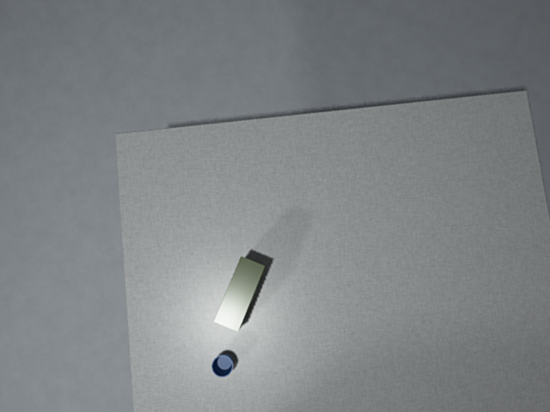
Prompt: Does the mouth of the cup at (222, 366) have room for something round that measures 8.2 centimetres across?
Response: No.

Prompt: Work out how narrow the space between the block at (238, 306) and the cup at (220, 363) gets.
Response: 6.9 centimetres.

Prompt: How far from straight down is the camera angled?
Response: 8°.

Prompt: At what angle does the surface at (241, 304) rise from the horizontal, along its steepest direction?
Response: 0°.

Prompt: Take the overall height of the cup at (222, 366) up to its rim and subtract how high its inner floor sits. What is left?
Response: 5.4 centimetres.

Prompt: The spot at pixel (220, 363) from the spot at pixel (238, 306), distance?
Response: 18.8 centimetres.

